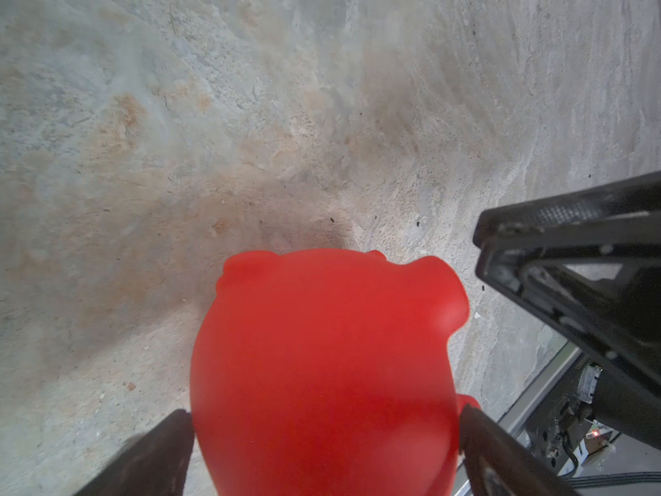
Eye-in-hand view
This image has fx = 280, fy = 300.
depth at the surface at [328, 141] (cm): 16.7
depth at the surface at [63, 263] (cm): 11.8
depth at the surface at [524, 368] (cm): 26.0
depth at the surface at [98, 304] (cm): 12.4
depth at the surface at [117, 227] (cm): 12.6
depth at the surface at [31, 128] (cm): 11.3
